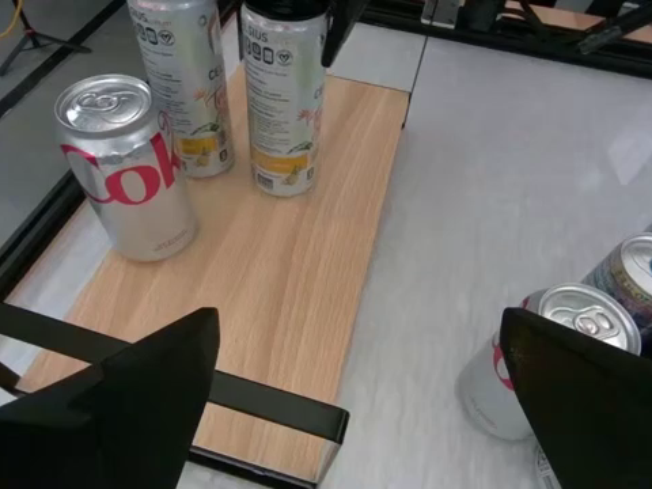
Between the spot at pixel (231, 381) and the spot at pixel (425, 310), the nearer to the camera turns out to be the spot at pixel (231, 381).
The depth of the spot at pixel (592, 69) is 632 mm.
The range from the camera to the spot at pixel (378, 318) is 367 mm.
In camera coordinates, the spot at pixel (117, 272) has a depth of 323 mm.
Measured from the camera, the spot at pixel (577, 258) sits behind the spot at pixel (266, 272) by 92 mm.
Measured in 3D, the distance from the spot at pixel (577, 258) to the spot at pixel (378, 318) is 209 mm.
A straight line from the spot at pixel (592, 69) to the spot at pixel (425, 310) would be 497 mm long.
